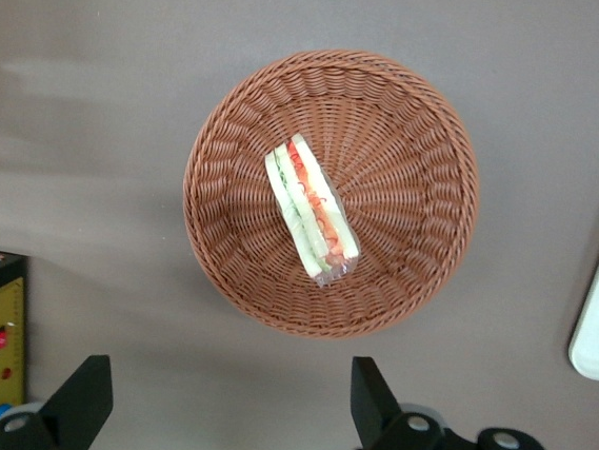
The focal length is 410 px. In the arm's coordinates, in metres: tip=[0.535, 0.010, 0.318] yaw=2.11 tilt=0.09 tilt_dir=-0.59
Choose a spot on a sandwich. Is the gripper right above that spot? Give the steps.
Sandwich: at (311, 212)
Going straight down, the gripper lands at: (275, 221)
Offset right in the picture ≈ 0.037 m
Offset up in the picture ≈ 0.025 m
Picture right, in the arm's axes = (cos(yaw), sin(yaw)) = (cos(2.11), sin(2.11)) = (-0.513, 0.858)
Picture up, in the arm's axes = (-sin(yaw), cos(yaw)) = (-0.858, -0.513)
Move = offset right * picture right + offset up * picture up = 0.037 * (-0.513, 0.858) + 0.025 * (-0.858, -0.513) = (-0.040, 0.019) m
New position = tip + move = (0.535, 0.010) + (-0.040, 0.019) = (0.495, 0.029) m
Distance to move = sqrt((-0.040)^2 + 0.019^2) = 0.044 m
Lined up (within 0.02 m)? 0.044 >= 0.02, so no
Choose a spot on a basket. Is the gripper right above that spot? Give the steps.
Basket: at (411, 174)
Going straight down, the gripper lands at: (275, 221)
Offset right in the picture ≈ 0.146 m
Offset up in the picture ≈ 0.053 m
Picture right, in the arm's axes = (cos(yaw), sin(yaw)) = (cos(2.11), sin(2.11)) = (-0.513, 0.858)
Picture up, in the arm's axes = (-sin(yaw), cos(yaw)) = (-0.858, -0.513)
Move = offset right * picture right + offset up * picture up = 0.146 * (-0.513, 0.858) + 0.053 * (-0.858, -0.513) = (-0.120, 0.098) m
New position = tip + move = (0.535, 0.010) + (-0.120, 0.098) = (0.415, 0.108) m
Distance to move = sqrt((-0.120)^2 + 0.098^2) = 0.155 m
Lined up (within 0.02 m)? 0.155 >= 0.02, so no
